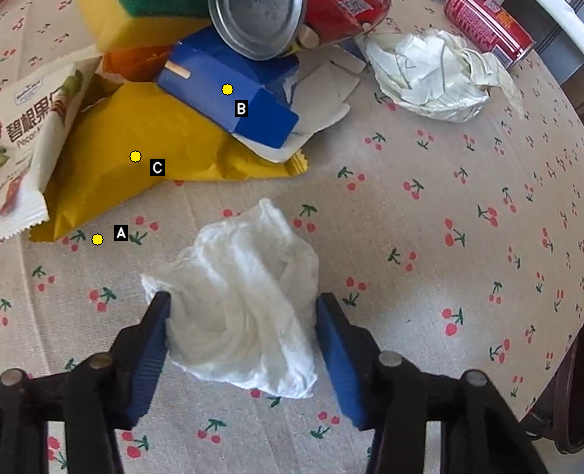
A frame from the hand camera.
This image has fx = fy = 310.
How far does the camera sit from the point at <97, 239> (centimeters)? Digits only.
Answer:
11.6
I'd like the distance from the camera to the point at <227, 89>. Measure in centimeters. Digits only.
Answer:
11.1
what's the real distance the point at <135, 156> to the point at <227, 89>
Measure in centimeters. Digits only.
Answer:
4.4
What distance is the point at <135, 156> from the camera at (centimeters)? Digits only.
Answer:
10.4
